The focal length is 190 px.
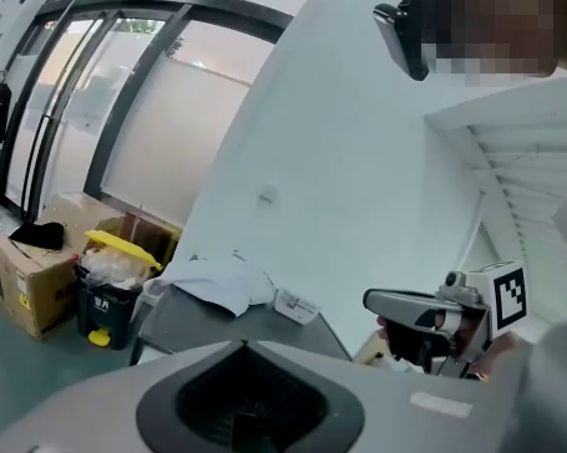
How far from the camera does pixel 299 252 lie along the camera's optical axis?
1.203 meters

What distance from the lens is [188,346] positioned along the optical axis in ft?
0.866

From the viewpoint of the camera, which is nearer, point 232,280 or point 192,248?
point 232,280

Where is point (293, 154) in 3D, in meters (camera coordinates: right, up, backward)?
(0.066, 0.424, -1.116)

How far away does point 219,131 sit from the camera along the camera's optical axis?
1.280 meters

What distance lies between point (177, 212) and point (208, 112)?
795 millimetres

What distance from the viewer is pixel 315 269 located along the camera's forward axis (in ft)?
4.091

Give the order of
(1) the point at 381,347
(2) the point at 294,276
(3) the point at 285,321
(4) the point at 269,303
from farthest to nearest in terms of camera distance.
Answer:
(1) the point at 381,347, (2) the point at 294,276, (4) the point at 269,303, (3) the point at 285,321

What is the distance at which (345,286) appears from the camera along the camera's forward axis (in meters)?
1.324

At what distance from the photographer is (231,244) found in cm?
109.8

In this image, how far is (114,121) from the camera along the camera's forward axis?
102.4cm

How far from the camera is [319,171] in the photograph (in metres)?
1.165

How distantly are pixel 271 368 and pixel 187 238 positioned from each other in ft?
3.536

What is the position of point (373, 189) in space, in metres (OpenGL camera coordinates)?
(0.607, 0.254, -1.270)

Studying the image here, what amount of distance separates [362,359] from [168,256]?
2.040 metres

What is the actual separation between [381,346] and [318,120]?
194.5 centimetres

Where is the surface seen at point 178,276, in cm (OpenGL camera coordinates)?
(-27.1, -12.9, -42.8)

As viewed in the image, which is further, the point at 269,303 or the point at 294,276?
the point at 294,276

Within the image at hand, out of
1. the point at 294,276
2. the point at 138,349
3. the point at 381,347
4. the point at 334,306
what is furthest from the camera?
the point at 381,347

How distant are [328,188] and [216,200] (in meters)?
0.682

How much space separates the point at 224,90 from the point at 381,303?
1.639 m

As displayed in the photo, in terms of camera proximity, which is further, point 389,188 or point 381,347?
point 381,347

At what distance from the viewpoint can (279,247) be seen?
1.169 meters
